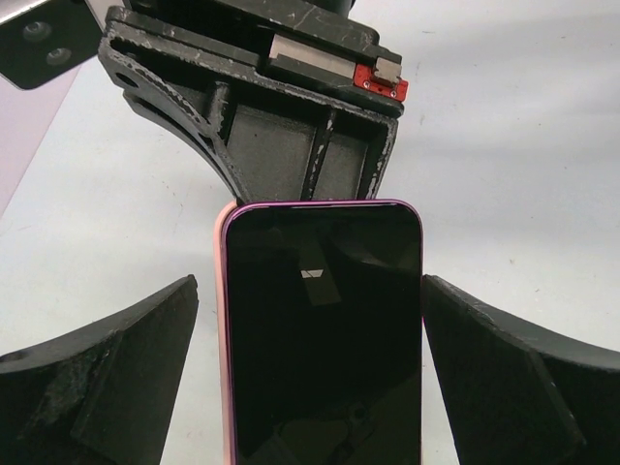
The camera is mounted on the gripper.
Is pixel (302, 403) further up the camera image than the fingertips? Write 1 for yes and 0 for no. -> 0
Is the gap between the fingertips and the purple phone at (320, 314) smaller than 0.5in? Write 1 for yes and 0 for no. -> 0
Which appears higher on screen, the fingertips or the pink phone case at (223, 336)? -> the fingertips
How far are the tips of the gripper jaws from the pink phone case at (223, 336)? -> 4.2cm
